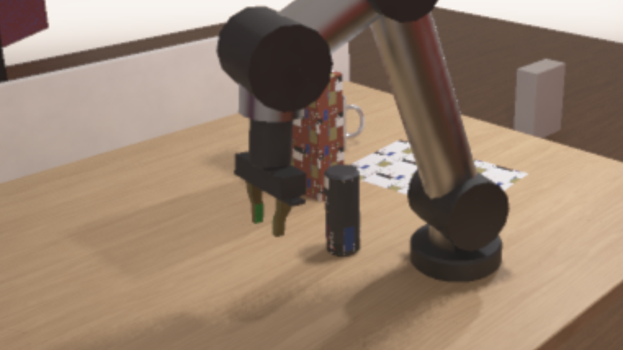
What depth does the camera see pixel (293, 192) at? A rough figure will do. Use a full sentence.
The distance between the lens and pixel (293, 192) is 1.0m.
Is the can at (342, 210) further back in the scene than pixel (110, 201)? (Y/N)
N
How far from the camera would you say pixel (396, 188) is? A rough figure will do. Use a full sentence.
Along the camera's viewing axis, pixel (396, 188) is 1.5m out.
